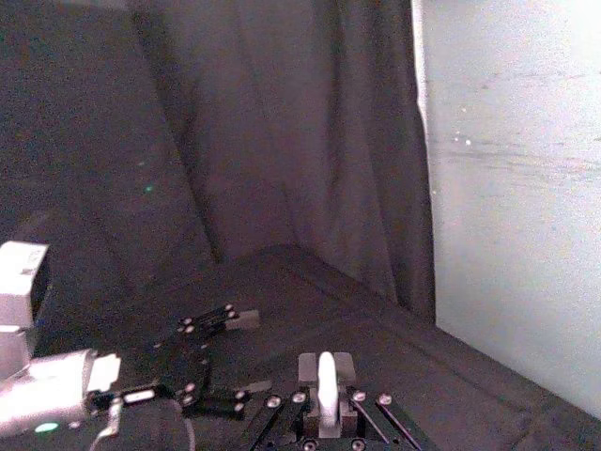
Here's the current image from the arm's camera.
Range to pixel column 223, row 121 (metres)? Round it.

0.73m

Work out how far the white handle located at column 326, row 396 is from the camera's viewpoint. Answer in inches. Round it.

5in

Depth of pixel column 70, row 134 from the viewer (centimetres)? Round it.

63cm

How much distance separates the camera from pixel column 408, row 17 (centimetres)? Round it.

70cm

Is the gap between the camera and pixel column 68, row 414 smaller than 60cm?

yes

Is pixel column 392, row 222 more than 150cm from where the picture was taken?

no

